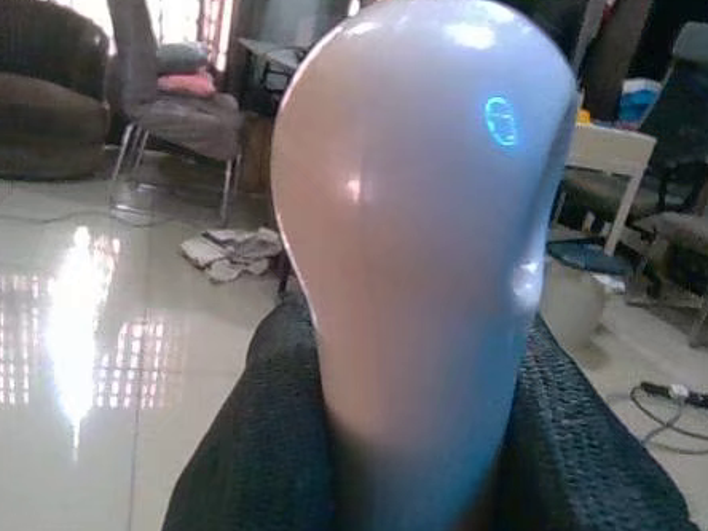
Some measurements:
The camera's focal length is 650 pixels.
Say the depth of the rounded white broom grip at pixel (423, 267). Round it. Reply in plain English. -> The depth of the rounded white broom grip at pixel (423, 267) is 6 centimetres.
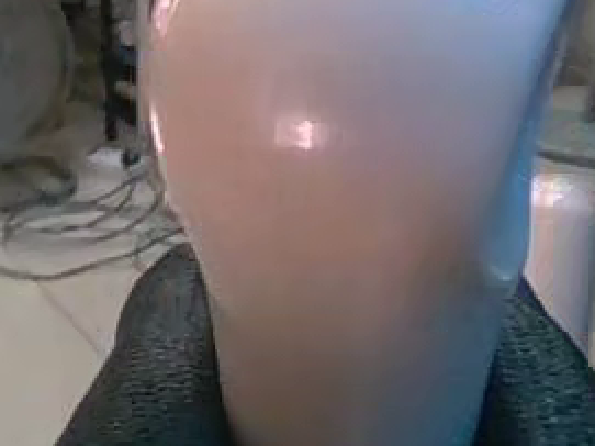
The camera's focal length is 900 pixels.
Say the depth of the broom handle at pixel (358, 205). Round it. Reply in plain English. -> The depth of the broom handle at pixel (358, 205) is 6 centimetres.
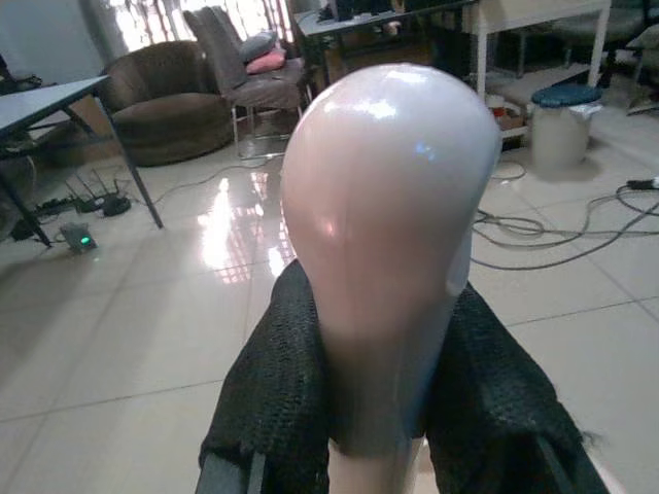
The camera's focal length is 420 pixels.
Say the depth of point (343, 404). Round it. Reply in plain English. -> The depth of point (343, 404) is 7 centimetres.
